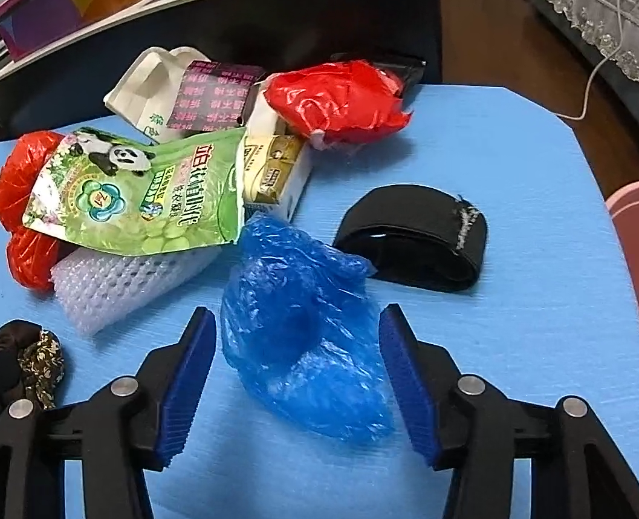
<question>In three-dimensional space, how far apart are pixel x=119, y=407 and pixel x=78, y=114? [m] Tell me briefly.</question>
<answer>Pixel x=119, y=407 and pixel x=78, y=114 sit about 0.407 metres from each other.</answer>
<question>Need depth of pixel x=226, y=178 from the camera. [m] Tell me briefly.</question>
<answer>The distance from the camera to pixel x=226, y=178 is 0.182 metres.</answer>
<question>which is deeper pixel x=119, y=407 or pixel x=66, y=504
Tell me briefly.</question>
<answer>When pixel x=119, y=407 and pixel x=66, y=504 are compared by camera distance, the farther is pixel x=66, y=504.</answer>
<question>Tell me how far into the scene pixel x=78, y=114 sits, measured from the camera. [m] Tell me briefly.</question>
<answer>The estimated depth of pixel x=78, y=114 from the camera is 0.337 metres.</answer>
